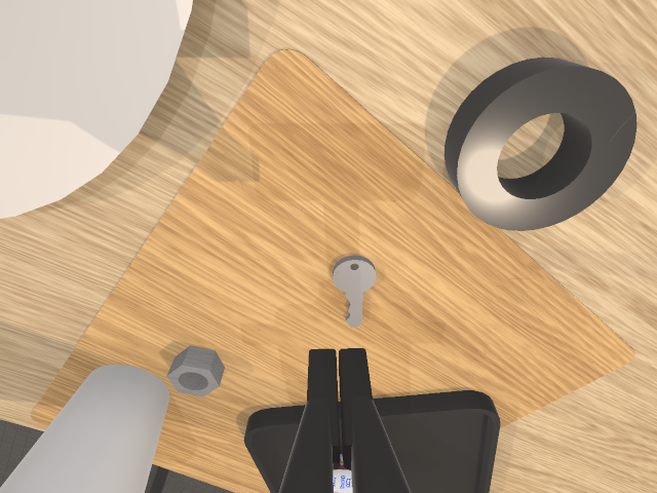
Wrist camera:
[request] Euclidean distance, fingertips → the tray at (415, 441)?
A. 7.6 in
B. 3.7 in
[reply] A
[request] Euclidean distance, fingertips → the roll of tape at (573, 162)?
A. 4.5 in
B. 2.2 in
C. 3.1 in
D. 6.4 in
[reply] A
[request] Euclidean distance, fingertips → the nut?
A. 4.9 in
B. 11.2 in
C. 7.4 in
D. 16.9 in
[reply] A
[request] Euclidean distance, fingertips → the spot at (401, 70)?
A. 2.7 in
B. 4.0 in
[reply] B
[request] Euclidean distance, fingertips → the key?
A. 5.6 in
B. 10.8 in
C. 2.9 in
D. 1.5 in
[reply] C
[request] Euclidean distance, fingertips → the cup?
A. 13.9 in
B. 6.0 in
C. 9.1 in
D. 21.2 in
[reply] B
